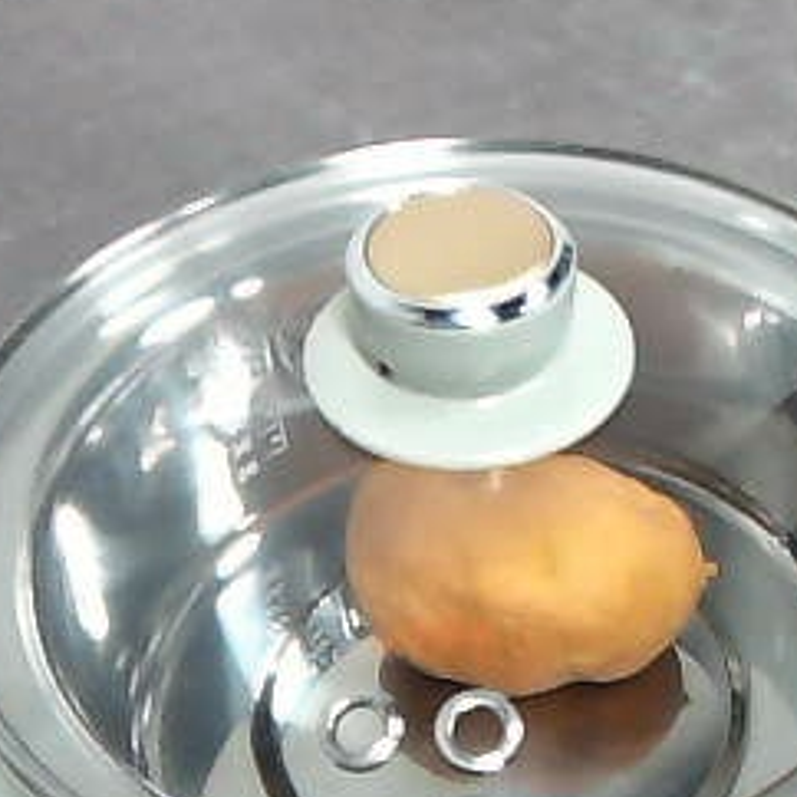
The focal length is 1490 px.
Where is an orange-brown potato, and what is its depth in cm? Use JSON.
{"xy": [528, 577], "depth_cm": 37.0}
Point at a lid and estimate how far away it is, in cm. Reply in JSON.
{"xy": [462, 311], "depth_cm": 29.2}
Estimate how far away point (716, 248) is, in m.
0.406
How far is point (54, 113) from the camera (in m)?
0.677
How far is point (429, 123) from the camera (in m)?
0.676
